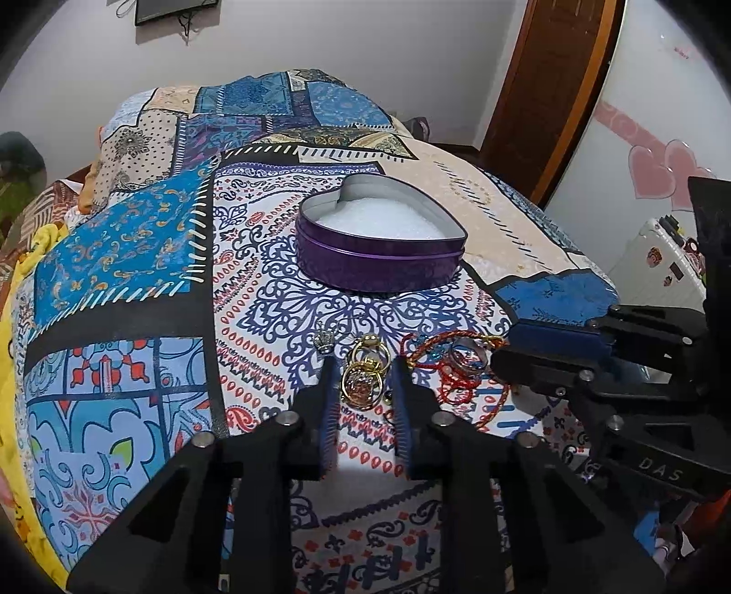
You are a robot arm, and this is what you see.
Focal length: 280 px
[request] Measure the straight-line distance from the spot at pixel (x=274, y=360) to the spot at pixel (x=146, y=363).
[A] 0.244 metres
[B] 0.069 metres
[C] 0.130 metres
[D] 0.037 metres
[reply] [B]
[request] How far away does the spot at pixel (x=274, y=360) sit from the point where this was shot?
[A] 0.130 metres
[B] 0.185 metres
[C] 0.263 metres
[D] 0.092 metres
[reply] [A]
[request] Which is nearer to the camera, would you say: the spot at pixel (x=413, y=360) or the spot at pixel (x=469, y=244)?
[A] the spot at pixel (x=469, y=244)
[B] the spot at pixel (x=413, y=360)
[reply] [B]
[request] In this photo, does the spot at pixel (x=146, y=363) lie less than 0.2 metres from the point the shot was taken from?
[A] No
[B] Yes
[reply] [B]
